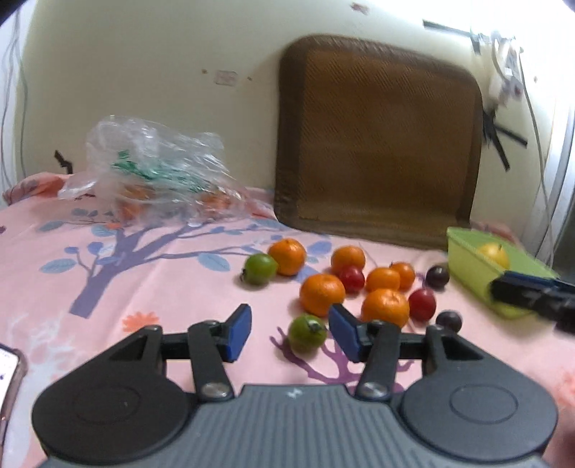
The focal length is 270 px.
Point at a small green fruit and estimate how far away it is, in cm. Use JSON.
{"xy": [260, 267], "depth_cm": 23.6}
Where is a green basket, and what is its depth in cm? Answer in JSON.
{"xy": [470, 265], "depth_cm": 28.7}
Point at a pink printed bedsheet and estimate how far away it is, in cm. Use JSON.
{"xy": [82, 282], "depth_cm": 18.9}
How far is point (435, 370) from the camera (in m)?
0.06
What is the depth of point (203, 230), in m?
0.33
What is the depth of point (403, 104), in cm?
36.9
